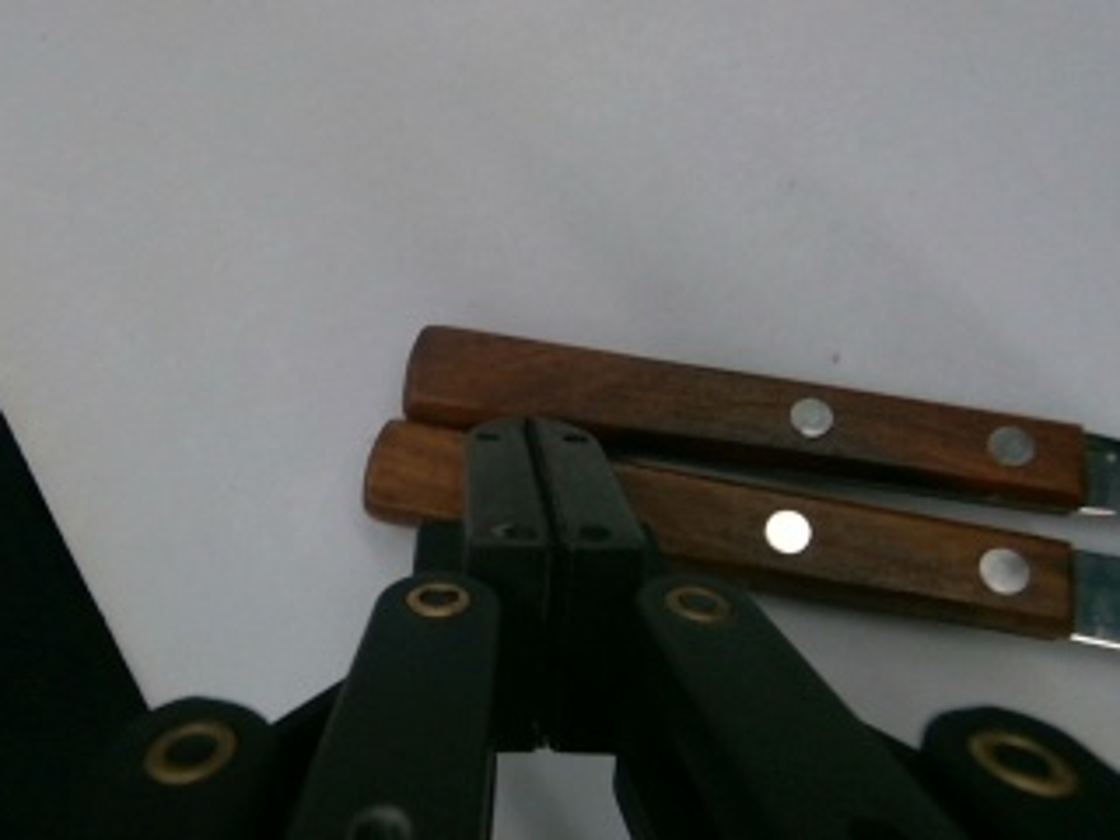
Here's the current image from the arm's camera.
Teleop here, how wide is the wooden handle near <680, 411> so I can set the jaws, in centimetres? Roughly 1.3cm.
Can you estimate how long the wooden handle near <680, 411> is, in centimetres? Approximately 9.6cm.
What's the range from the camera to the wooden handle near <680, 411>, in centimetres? Its depth is about 10.9cm.
